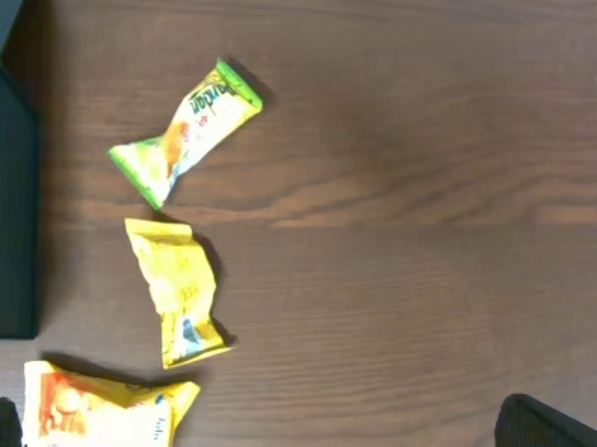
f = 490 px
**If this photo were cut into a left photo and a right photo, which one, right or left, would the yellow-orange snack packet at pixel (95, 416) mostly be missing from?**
Right

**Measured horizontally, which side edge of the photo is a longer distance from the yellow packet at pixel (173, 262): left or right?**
Right

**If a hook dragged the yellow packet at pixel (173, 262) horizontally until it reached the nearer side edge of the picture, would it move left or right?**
Left

